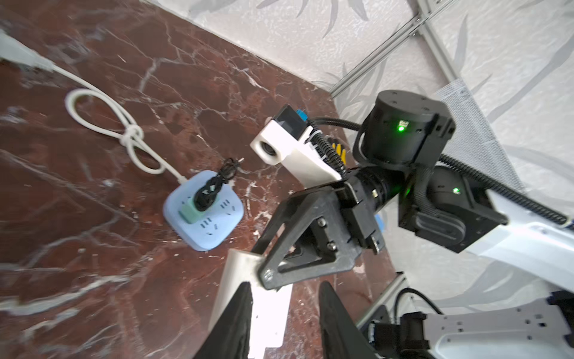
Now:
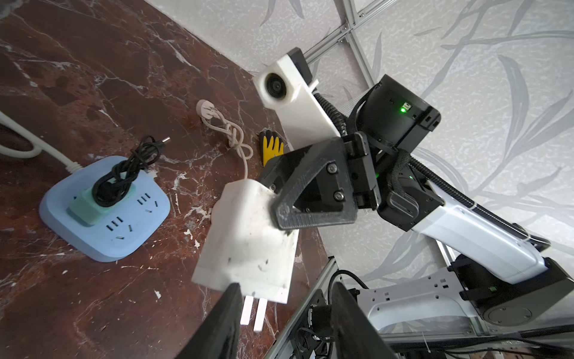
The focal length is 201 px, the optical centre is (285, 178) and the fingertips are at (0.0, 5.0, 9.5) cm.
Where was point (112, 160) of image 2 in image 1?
[205, 174]
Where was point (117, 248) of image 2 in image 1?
[207, 241]
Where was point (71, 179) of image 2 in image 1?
[180, 188]
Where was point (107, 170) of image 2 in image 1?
[202, 184]
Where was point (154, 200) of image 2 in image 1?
[232, 205]
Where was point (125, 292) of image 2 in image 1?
[211, 276]
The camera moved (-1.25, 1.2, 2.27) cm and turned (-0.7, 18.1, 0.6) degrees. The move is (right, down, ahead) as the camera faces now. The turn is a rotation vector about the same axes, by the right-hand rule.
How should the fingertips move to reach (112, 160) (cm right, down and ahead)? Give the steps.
Same point in image 1: (205, 174)
Lens distortion: small, but non-square pixels can throw off triangulation
Depth ≈ 24.5 cm
Right of the camera = (x − centre x) × depth ÷ focal length = (112 − 285) × 24.5 ÷ 201 = -21.1 cm
Down from the camera = (y − centre y) × depth ÷ focal length = (160 − 178) × 24.5 ÷ 201 = -2.2 cm
Offset = (right, down, depth) − fingertips = (-21.1, -2.2, 24.5) − (0.0, 5.0, 9.5) = (-21.1, -7.2, 15.0) cm
Is that point where the fingertips would close? no
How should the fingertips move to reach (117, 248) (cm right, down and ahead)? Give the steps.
Same point in image 1: (207, 241)
Lens distortion: small
Without the rotation = (207, 241) rotated by (0.7, -18.1, -0.6) degrees = (122, 252)
Shift in x = 122 − 117 = 5 px, too small to triangulate
Depth ≈ 21.9 cm
Right of the camera ≈ -18.3 cm
Down from the camera ≈ 7.1 cm
Offset = (right, down, depth) − fingertips = (-18.3, 7.1, 21.9) − (0.0, 5.0, 9.5) = (-18.3, 2.1, 12.4) cm
Is that point where the fingertips would close? no
